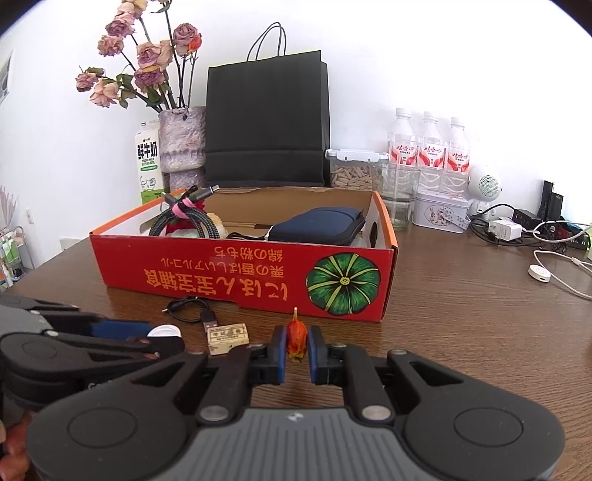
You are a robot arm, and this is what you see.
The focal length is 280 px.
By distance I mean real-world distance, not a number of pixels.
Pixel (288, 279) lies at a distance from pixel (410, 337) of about 11 centimetres.
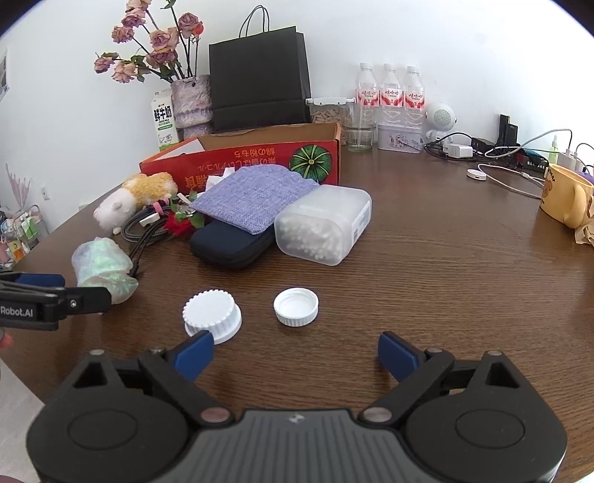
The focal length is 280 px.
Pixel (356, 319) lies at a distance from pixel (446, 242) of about 15 centimetres.
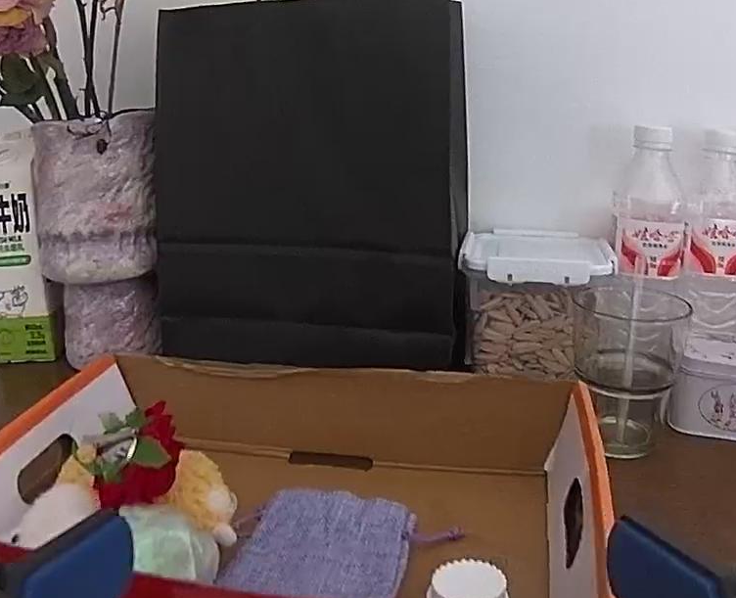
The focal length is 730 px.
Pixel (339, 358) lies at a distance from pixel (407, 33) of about 26 centimetres.
